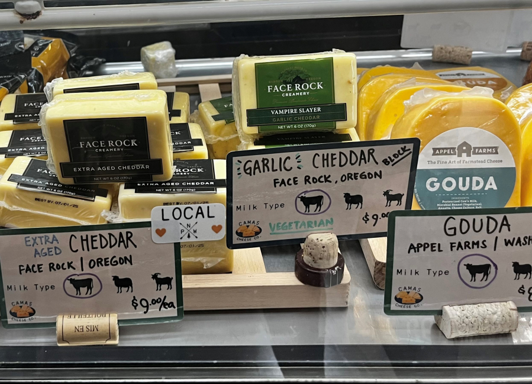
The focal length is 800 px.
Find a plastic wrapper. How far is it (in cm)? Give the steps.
Position in the image: (109, 136)
Opposite edges: (42, 133), (170, 139)
Span in pixels = sqrt((170 - 42)^2 + (139 - 133)^2) = 128 px
Physical span: about 9.5 cm
Distance = focal length * physical span / span in pixels = 800 * 9.5 / 128 = 59.4 cm
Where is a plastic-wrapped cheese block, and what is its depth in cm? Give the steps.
Position in the image: (463, 149)
Opposite edges: (422, 90), (502, 206)
Span in pixels = sqrt((502 - 422)^2 + (206 - 90)^2) = 141 px
Physical span: about 11.4 cm
Distance = focal length * physical span / span in pixels = 800 * 11.4 / 141 = 64.7 cm
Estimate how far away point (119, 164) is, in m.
0.60
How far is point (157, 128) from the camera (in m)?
0.59
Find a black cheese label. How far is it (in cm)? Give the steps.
Position in the image: (108, 151)
Opposite edges: (68, 147), (161, 160)
Span in pixels = sqrt((161 - 68)^2 + (160 - 147)^2) = 94 px
Physical span: about 7.0 cm
Distance = focal length * physical span / span in pixels = 800 * 7.0 / 94 = 59.6 cm
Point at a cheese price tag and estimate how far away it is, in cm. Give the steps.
Position in the image: (317, 191)
Opposite edges: (228, 207), (415, 173)
Span in pixels = sqrt((415 - 228)^2 + (207 - 173)^2) = 190 px
Physical span: about 13.9 cm
Distance = focal length * physical span / span in pixels = 800 * 13.9 / 190 = 58.5 cm
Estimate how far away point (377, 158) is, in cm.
58.0
